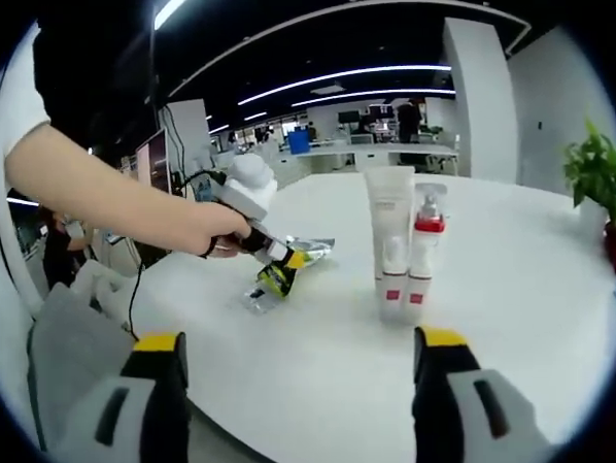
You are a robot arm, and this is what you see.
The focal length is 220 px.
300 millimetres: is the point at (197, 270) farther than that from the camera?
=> yes
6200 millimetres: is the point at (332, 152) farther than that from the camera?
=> no
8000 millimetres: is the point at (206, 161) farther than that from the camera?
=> no
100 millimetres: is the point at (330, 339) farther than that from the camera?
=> yes
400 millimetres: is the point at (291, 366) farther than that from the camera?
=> no
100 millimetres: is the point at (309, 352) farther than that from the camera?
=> yes
